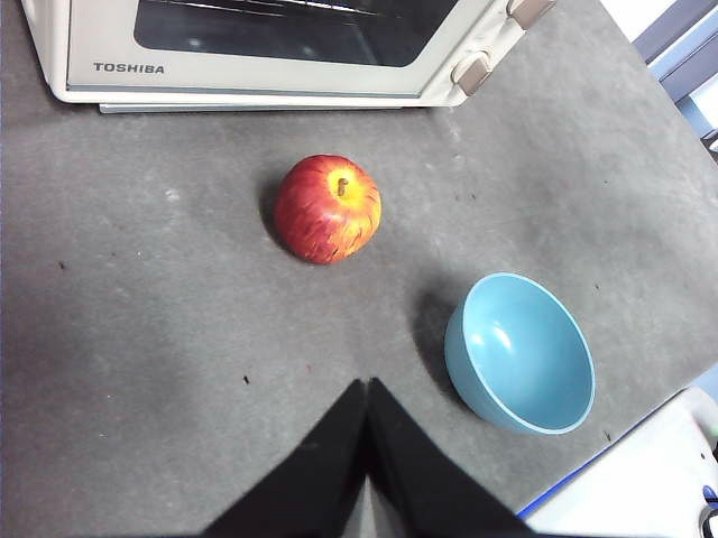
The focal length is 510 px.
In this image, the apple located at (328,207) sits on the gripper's left.
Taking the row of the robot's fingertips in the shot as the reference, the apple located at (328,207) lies above it.
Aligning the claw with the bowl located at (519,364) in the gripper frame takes 4.9 inches right and 6.0 inches down.
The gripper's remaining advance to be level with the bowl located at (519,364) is 10.4 inches.
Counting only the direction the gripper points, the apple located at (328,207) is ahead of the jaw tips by 8.9 inches.
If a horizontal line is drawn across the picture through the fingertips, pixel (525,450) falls below it.
